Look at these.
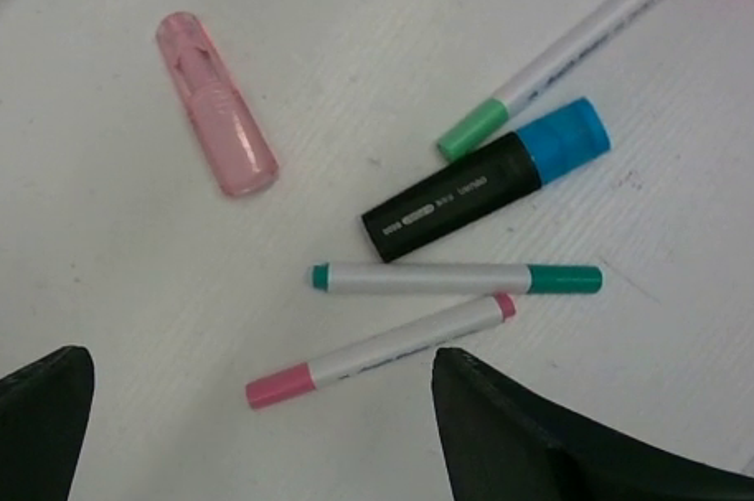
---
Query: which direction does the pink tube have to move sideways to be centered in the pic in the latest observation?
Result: Right
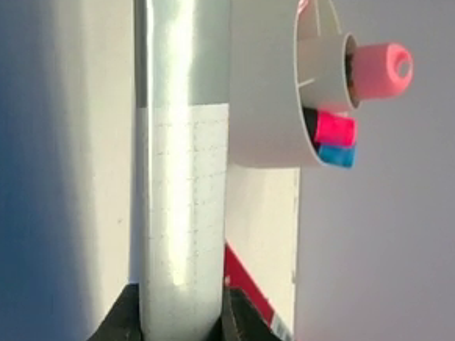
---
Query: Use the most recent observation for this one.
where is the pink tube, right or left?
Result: Right
